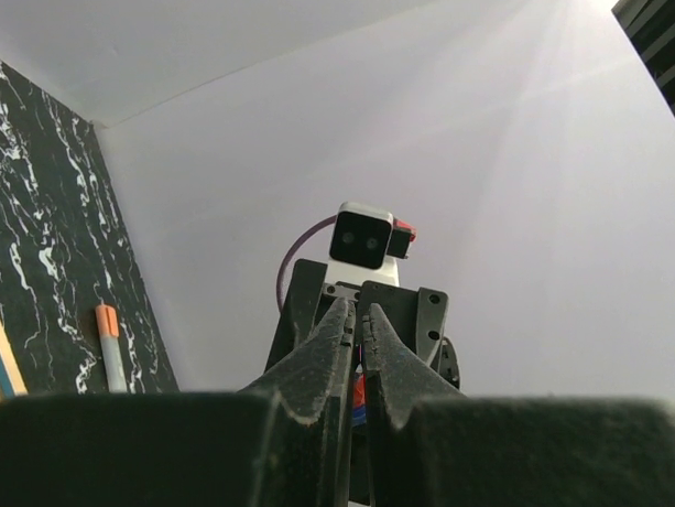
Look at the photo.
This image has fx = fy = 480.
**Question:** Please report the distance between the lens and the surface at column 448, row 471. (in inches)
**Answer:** roughly 1.2 in

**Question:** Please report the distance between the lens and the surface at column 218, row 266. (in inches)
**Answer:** roughly 33.4 in

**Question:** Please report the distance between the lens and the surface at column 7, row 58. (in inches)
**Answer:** roughly 25.5 in

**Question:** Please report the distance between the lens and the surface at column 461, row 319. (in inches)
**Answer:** roughly 31.7 in

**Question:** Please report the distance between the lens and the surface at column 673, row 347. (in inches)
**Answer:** roughly 30.6 in

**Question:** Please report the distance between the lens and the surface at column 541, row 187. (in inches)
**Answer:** roughly 32.4 in

